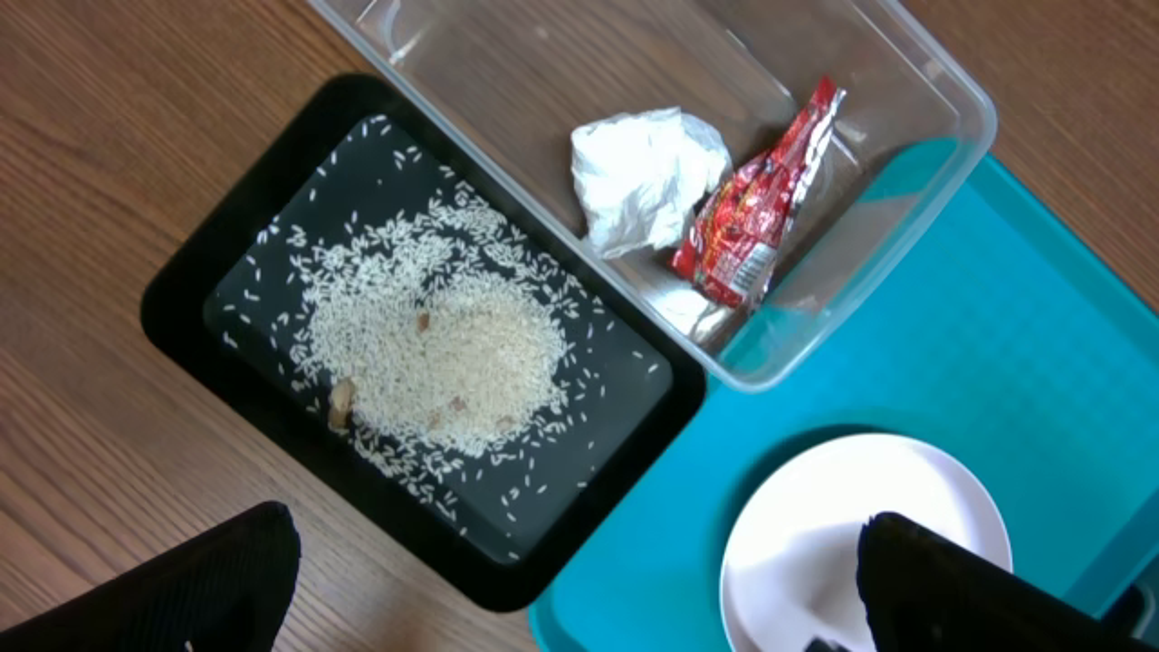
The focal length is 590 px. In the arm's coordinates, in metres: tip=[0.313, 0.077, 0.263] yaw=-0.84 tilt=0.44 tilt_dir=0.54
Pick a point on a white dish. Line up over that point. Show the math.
White dish: at (862, 477)
Spot straight below the gripper: (541, 372)
Error right in the image ≈ 0.205 m
Error up in the image ≈ -0.066 m
Image right, in the arm's axes = (cos(yaw), sin(yaw)) = (cos(-0.84), sin(-0.84)) = (0.667, -0.745)
Image up, in the arm's axes = (-sin(yaw), cos(yaw)) = (0.745, 0.667)
Move = error right × image right + error up × image up = 0.205 × (0.667, -0.745) + (-0.066) × (0.745, 0.667) = (0.088, -0.197) m
New position = tip + move = (0.313, 0.077) + (0.088, -0.197) = (0.401, -0.120) m
Length of the move = √(0.088² + (-0.197)²) = 0.216 m
Lined up to begin with (within 0.02 m)? 0.216 ≥ 0.02, so no
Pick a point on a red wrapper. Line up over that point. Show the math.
Red wrapper: at (727, 254)
Spot straight below the gripper: (541, 372)
Error right in the image ≈ 0.106 m
Error up in the image ≈ 0.072 m
Image right, in the arm's axes = (cos(yaw), sin(yaw)) = (cos(-0.84), sin(-0.84)) = (0.667, -0.745)
Image up, in the arm's axes = (-sin(yaw), cos(yaw)) = (0.745, 0.667)
Move = error right × image right + error up × image up = 0.106 × (0.667, -0.745) + 0.072 × (0.745, 0.667) = (0.124, -0.031) m
New position = tip + move = (0.313, 0.077) + (0.124, -0.031) = (0.437, 0.046) m
Length of the move = √(0.124² + (-0.031)²) = 0.128 m
Lined up to begin with (within 0.02 m)? 0.128 ≥ 0.02, so no
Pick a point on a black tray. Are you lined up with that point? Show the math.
Black tray: at (203, 281)
Spot straight below the gripper: (541, 372)
Error right in the image ≈ -0.195 m
Error up in the image ≈ 0.052 m
Image right, in the arm's axes = (cos(yaw), sin(yaw)) = (cos(-0.84), sin(-0.84)) = (0.667, -0.745)
Image up, in the arm's axes = (-sin(yaw), cos(yaw)) = (0.745, 0.667)
Move = error right × image right + error up × image up = -0.195 × (0.667, -0.745) + 0.052 × (0.745, 0.667) = (-0.091, 0.180) m
New position = tip + move = (0.313, 0.077) + (-0.091, 0.180) = (0.222, 0.257) m
Length of the move = √((-0.091)² + 0.180²) = 0.202 m
Lined up (within 0.02 m)? 0.202 ≥ 0.02, so no
